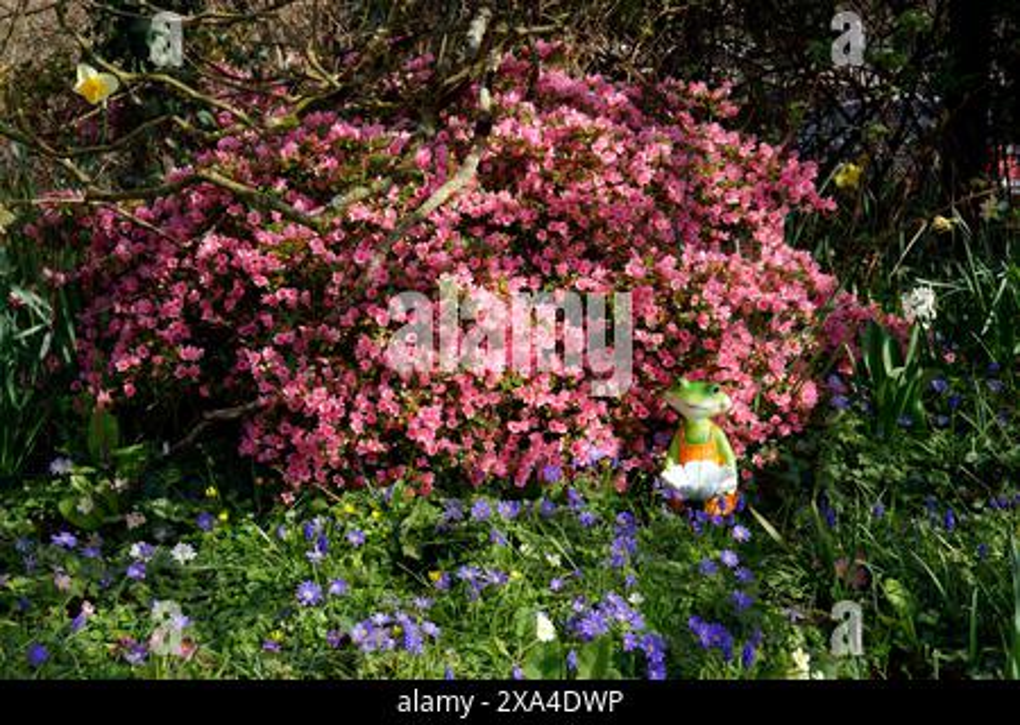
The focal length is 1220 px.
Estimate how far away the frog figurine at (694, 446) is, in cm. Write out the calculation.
Endpoints: (714, 382), (706, 512)
True size: about 34.1 cm
Size in pixels = sqrt((714 - 706)^2 + (512 - 382)^2) = 130 px
Depth = focal length * true size / size in pixels = 1220 * 34.1 / 130 = 320.0 cm
